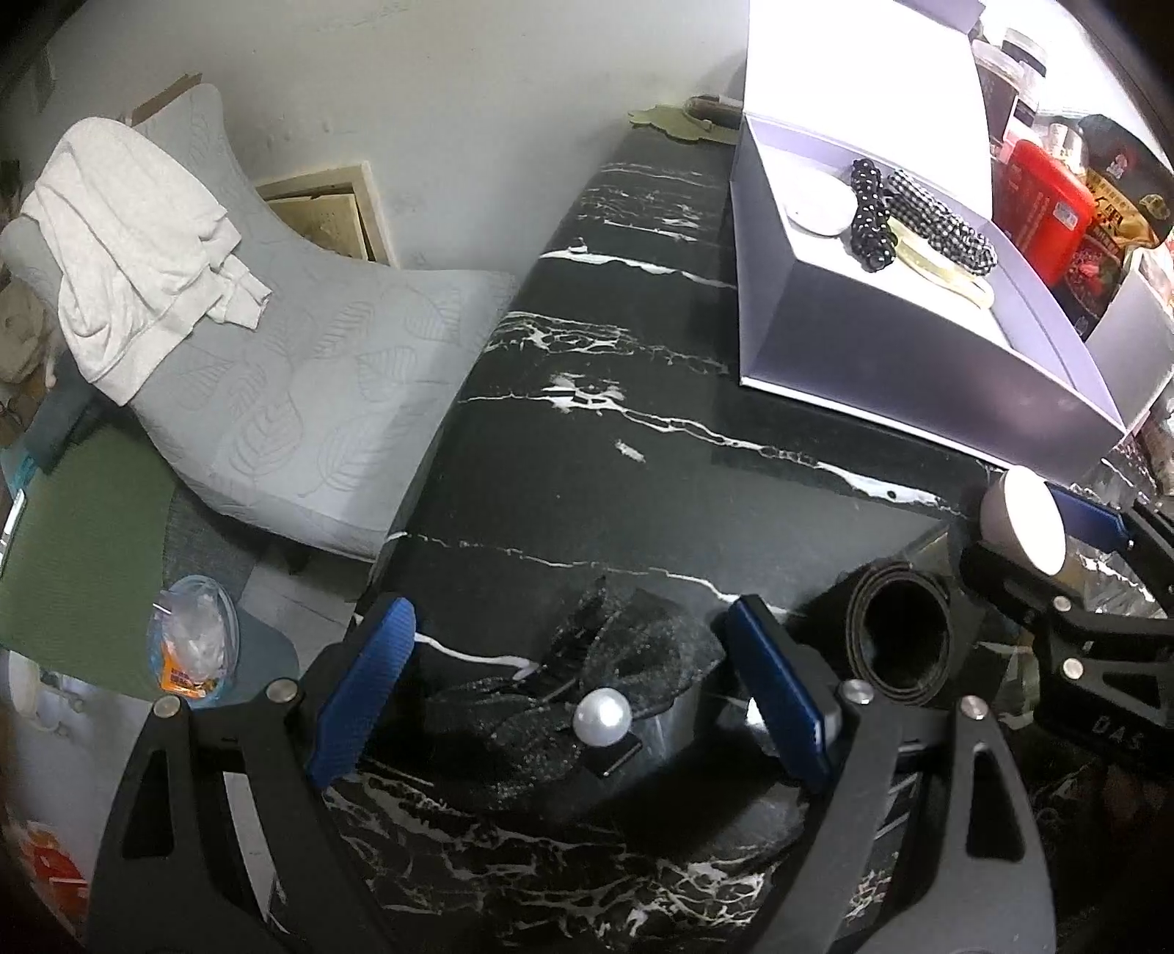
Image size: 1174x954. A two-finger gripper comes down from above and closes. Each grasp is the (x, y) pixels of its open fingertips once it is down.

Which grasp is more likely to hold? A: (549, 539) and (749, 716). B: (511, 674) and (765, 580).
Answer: A

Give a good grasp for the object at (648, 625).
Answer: [[494, 631], [632, 797]]

